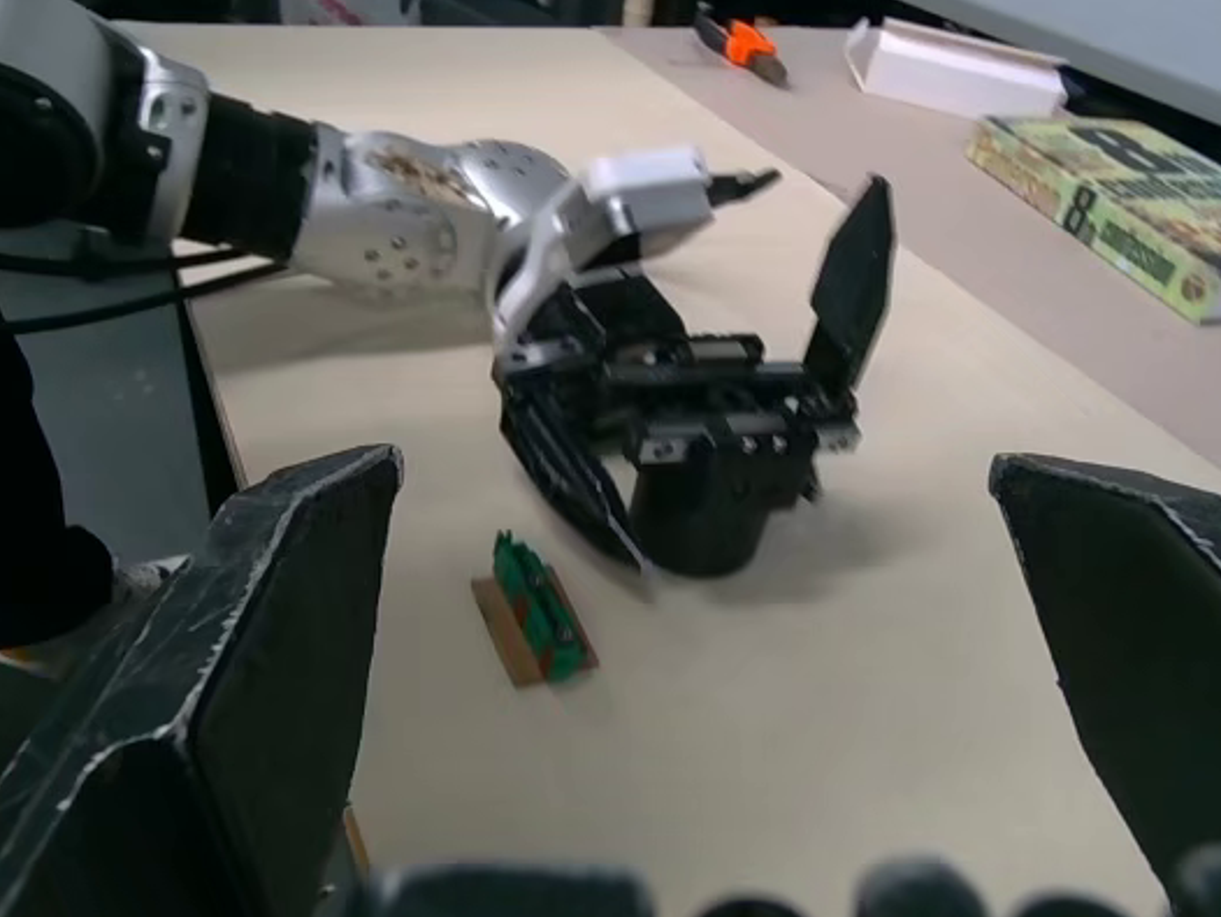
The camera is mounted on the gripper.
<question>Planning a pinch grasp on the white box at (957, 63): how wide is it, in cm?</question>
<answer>7.1</answer>
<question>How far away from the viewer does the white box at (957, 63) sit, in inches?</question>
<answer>30.5</answer>
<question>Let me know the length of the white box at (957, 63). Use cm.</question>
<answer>19.3</answer>
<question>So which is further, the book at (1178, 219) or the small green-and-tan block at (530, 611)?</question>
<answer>book</answer>
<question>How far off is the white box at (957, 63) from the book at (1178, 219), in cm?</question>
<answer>27.2</answer>
